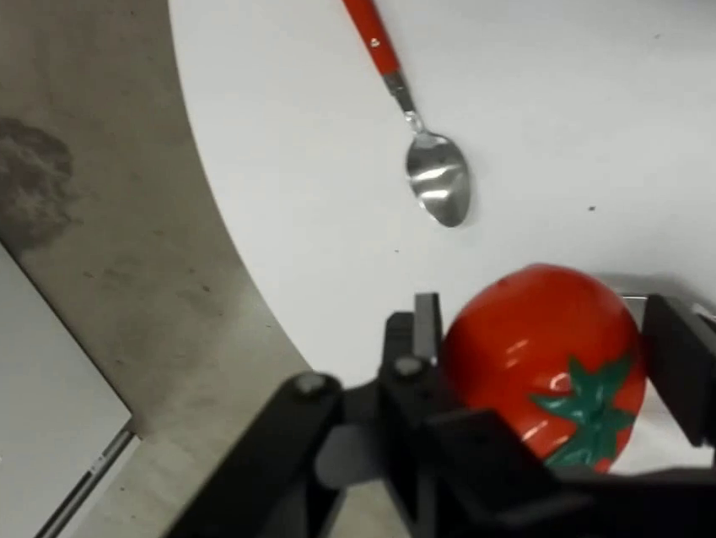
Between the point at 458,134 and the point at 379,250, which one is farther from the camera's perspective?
the point at 379,250

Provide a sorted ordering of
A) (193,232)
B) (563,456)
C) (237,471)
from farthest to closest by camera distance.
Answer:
1. (193,232)
2. (563,456)
3. (237,471)

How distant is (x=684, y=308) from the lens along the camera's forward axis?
0.146 meters

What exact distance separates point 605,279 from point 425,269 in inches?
5.15

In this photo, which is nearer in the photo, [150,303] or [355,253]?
[355,253]

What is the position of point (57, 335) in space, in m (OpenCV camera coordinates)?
(-0.701, 0.157, 1.550)

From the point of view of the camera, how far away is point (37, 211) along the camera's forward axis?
1.416 metres

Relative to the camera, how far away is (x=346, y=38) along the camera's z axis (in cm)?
39.8

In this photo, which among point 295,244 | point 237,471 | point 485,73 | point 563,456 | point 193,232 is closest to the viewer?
point 237,471

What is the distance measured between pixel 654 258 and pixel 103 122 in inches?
45.65

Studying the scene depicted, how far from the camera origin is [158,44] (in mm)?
1180

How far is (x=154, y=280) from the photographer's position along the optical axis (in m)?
1.454

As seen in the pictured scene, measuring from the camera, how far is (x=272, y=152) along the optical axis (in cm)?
45.3

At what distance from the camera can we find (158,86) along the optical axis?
122.3cm

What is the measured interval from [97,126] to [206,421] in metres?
0.768

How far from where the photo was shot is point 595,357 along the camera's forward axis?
14.6 cm

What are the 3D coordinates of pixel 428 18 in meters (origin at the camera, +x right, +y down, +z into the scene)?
(0.044, -0.154, 0.375)

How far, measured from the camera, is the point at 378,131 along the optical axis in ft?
1.383

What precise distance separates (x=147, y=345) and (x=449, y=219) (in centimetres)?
127.8

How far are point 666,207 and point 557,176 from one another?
74mm

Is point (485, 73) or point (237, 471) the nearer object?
point (237, 471)

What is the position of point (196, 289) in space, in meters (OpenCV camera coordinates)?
(-0.359, 0.045, 1.445)

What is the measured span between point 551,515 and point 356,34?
1.204 feet
